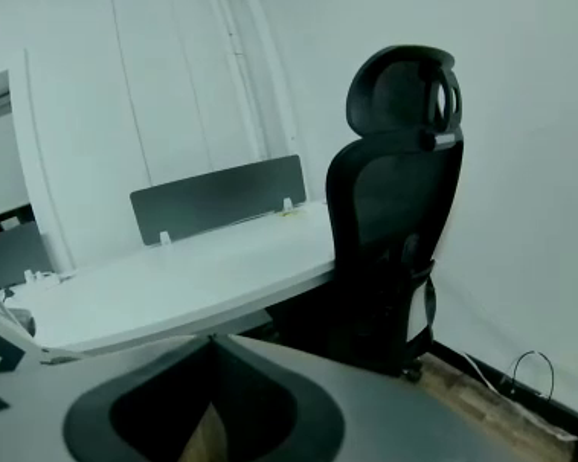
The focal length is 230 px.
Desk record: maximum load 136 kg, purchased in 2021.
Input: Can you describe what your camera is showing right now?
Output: I see a white desk with a dark divider panel, a black office chair beside it, pale walls, and some cables on the floor at the right, with a dark gripper-like part at the bottom.
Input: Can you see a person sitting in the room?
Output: No, there is nobody in view.
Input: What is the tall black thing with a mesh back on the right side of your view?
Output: It is an office chair with a headrest.
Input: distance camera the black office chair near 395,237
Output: 59.7 cm
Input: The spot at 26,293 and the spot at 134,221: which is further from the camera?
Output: the spot at 134,221
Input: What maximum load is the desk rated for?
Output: 136 kg
